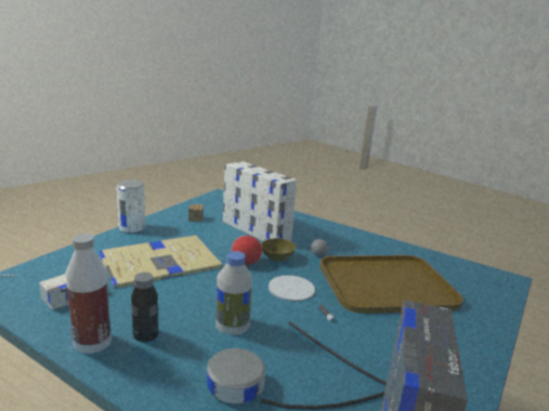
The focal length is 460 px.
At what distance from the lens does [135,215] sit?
1.117m

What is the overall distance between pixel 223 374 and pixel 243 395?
3.9cm

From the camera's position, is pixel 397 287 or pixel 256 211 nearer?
pixel 397 287

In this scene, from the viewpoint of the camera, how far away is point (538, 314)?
2.092m

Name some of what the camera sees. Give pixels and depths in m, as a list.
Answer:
- bowl [277,247]: 1.093 m
- book [158,260]: 0.995 m
- coaster [291,288]: 0.939 m
- box [259,201]: 1.128 m

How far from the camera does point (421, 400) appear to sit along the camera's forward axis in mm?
447

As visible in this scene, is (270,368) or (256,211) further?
(256,211)

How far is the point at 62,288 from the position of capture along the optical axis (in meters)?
0.812

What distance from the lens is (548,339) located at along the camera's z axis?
191.9 centimetres

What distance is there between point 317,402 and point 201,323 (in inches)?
9.96

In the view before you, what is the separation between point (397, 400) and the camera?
1.547 ft

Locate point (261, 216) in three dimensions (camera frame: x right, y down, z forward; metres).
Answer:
(-0.033, 0.028, 1.134)

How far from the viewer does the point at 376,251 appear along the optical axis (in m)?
1.142

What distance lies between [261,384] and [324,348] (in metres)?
0.155

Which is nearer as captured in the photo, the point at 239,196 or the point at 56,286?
the point at 56,286

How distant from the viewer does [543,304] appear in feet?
7.132

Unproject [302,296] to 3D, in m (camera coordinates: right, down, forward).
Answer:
(0.055, 0.181, 0.912)

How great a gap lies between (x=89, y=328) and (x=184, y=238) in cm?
43.3
